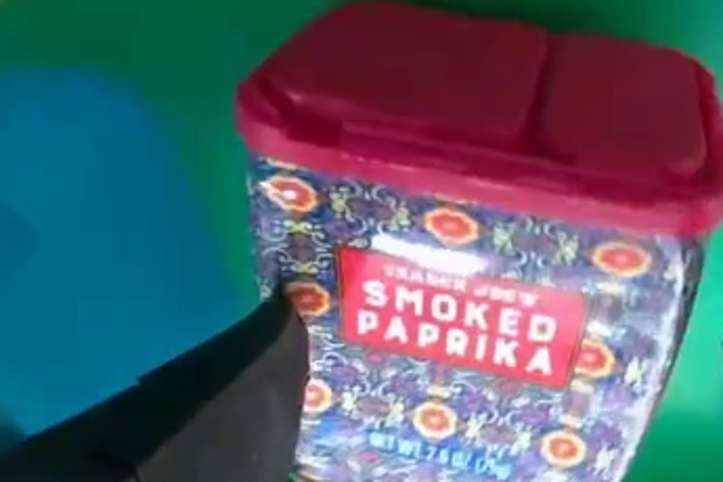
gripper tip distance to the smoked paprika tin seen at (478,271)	1.9 cm
